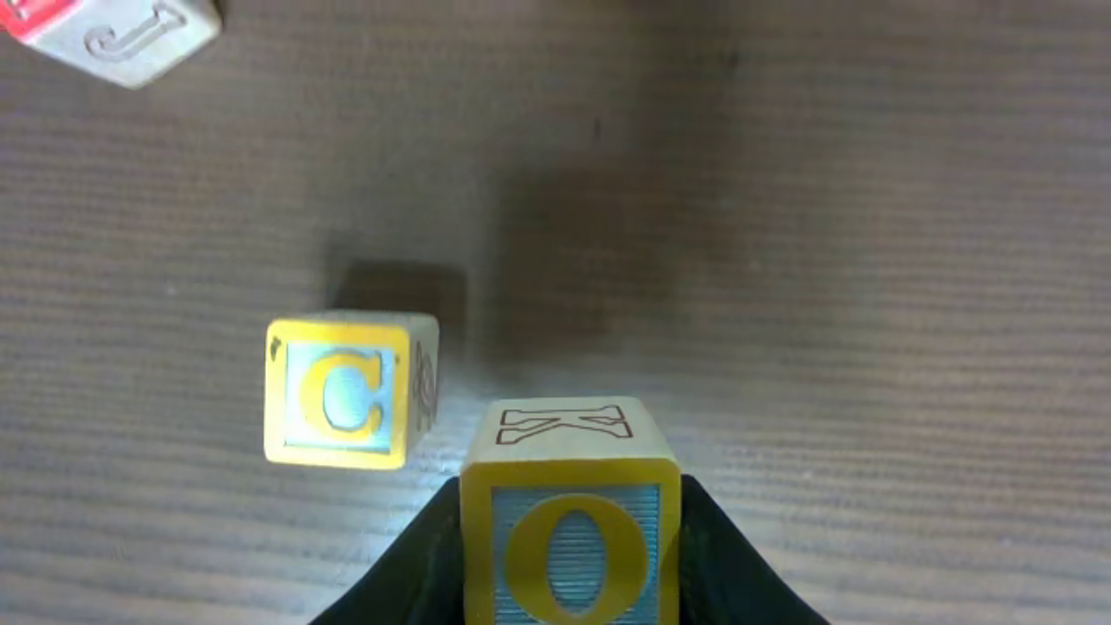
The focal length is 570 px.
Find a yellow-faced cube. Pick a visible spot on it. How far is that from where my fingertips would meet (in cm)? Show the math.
Where the fingertips would meet: at (553, 513), depth ≈ 9.5 cm
Yellow-faced cube: at (568, 485), depth ≈ 7.5 cm
Ahead = object depth − fingertip depth = 7.5 − 9.5 = -2.0 cm
Right of the fingertips ≈ 0.2 cm
Down from the fingertips ≈ -1.1 cm
Distance = √(ahead² + right² + down²) = √((-2.0)² + 0.2² + (-1.1)²) = 2.3 cm
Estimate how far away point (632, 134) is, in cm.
14.3
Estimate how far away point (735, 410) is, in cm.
14.9
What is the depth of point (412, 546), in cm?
7.2
